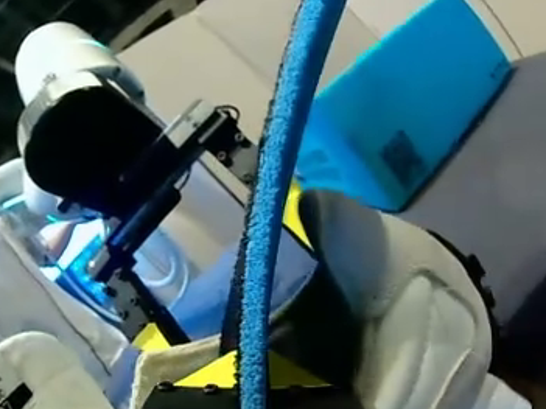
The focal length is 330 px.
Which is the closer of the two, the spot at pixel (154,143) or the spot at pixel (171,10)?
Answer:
The spot at pixel (154,143)
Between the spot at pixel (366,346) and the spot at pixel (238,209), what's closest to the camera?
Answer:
The spot at pixel (366,346)
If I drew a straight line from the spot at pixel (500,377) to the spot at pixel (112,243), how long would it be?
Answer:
22.9 centimetres
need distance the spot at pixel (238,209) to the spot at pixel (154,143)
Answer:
165.7 centimetres
